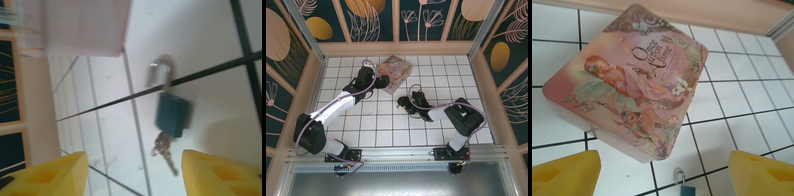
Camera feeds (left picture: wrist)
<question>If I want the fingers aimed exactly at the padlock at pixel (x=172, y=114), how do I shift them without going forward?</question>
<answer>0.025m right, 0.017m up.</answer>
<question>How should I move, left or right, to get my gripper in line with the dark-grey key at pixel (x=165, y=151)?</question>
<answer>Right.</answer>
<question>How far is the padlock at pixel (x=172, y=114) in front of your fingers, counting only the gripper's forward direction?</question>
<answer>0.021m.</answer>
